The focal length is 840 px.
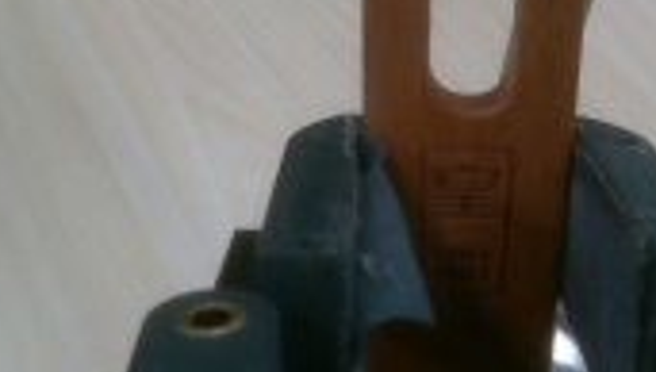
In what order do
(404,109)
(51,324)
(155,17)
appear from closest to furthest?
(404,109) → (51,324) → (155,17)

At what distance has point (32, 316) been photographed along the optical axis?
0.37 metres

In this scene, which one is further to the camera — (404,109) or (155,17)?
(155,17)

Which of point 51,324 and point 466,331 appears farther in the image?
point 51,324

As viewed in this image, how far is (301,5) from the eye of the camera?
50.6cm

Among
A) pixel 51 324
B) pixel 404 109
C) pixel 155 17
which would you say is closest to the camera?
pixel 404 109

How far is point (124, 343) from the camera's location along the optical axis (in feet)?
1.20

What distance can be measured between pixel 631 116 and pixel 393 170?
1.344 ft

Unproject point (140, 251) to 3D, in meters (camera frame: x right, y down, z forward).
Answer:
(-0.086, 0.029, 0.394)

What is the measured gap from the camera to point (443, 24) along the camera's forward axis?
1.643ft

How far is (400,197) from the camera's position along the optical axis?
0.289ft

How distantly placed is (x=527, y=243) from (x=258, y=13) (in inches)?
16.92

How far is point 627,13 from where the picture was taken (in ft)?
1.69

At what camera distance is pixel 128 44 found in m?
0.48

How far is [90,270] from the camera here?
38.7 cm

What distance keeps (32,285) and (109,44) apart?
0.16 meters

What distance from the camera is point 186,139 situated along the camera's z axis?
43.7 cm

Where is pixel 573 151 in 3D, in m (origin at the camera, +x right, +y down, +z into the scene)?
(0.026, -0.004, 0.087)

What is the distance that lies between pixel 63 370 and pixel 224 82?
178 millimetres

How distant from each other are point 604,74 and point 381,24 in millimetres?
429

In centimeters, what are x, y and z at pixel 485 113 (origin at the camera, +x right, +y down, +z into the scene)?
(1.6, -0.8, 8.5)

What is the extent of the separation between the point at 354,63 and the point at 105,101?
139mm

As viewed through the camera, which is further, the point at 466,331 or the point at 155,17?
the point at 155,17
